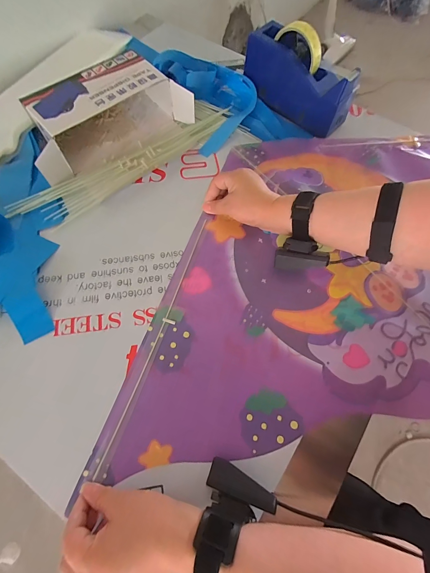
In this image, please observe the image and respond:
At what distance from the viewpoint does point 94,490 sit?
0.29m

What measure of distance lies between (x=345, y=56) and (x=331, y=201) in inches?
56.34

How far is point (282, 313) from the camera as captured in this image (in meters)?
0.39

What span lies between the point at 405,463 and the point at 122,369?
2.494 feet

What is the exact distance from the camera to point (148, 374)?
35.3 centimetres

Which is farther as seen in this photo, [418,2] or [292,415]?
[418,2]

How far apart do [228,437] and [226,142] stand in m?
0.47

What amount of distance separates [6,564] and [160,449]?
639 mm

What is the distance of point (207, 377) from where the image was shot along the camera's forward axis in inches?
14.05

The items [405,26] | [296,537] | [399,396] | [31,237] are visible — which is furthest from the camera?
[405,26]

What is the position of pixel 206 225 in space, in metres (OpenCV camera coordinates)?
(-0.013, -0.096, 0.448)

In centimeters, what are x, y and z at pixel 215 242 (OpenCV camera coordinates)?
(0.0, -6.8, 43.7)

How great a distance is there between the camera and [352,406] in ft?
1.12

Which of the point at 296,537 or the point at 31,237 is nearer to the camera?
the point at 296,537

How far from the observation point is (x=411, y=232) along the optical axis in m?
0.29

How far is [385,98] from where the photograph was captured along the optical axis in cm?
131.0

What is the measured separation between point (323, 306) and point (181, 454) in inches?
10.18

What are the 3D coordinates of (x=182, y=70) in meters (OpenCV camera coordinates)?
(-0.061, -0.403, 0.530)

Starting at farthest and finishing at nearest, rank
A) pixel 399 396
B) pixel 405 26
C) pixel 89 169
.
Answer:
pixel 405 26, pixel 89 169, pixel 399 396

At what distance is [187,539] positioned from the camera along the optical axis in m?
0.24

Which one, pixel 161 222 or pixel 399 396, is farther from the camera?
pixel 161 222

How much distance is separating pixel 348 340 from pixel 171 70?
1.853 feet

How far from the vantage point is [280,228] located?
39.0cm
